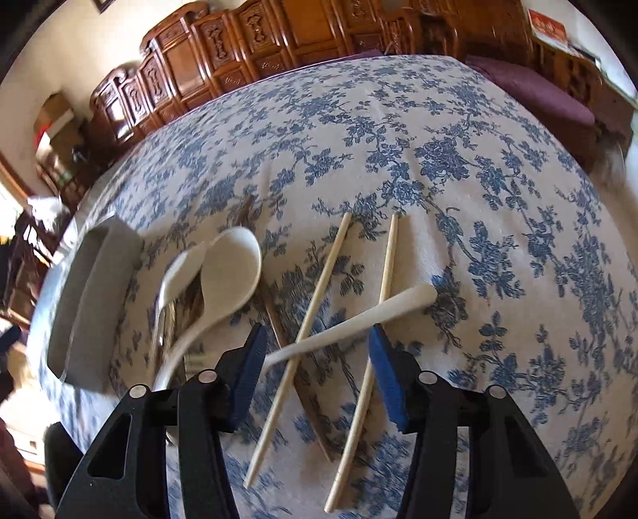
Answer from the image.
Input: How far from the camera would you say point (466, 422) is? Tell me briefly.
Output: The range from the camera to point (466, 422) is 6.2 cm.
Input: How far off is point (238, 271) from whoever took this picture? Use a full sentence.
Output: As far as I can tell, point (238, 271) is 16.0 cm from the camera.
Input: Point (222, 260) and point (355, 89): distance? Tell me briefly.
Output: Point (222, 260) and point (355, 89) sit about 33.3 cm from each other.
Input: What is the depth value of point (200, 262)? Tell me briefly.
Output: Point (200, 262) lies at roughly 16.6 cm from the camera.
